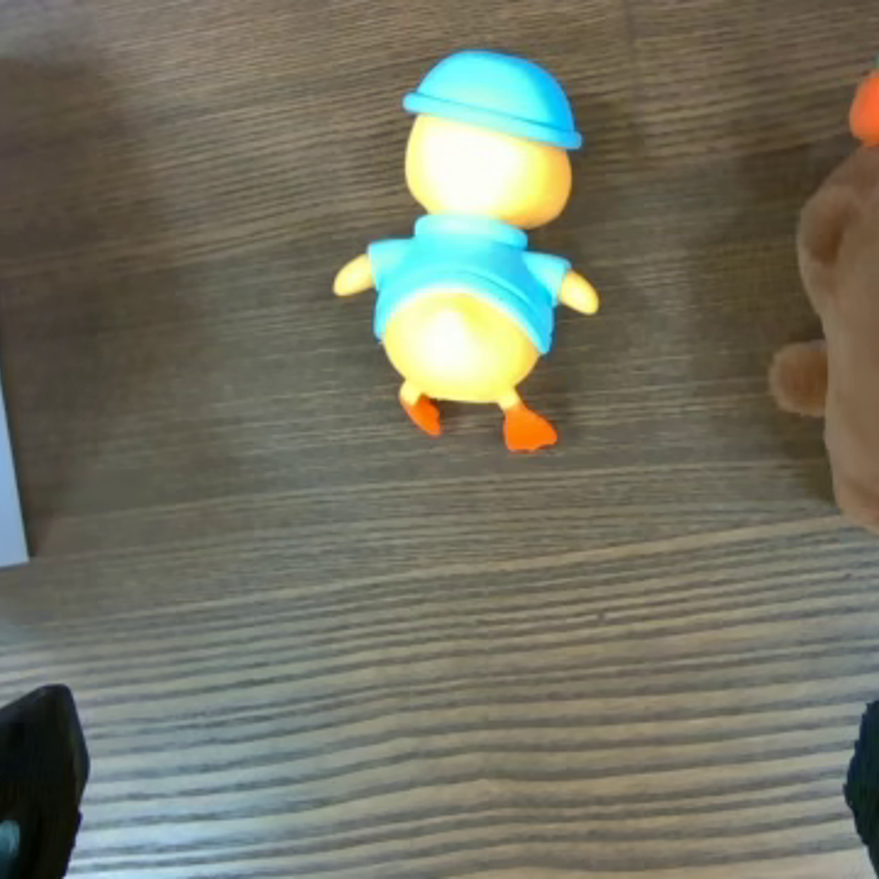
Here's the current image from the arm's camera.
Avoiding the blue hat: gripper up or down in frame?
down

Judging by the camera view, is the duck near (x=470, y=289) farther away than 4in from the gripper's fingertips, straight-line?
yes

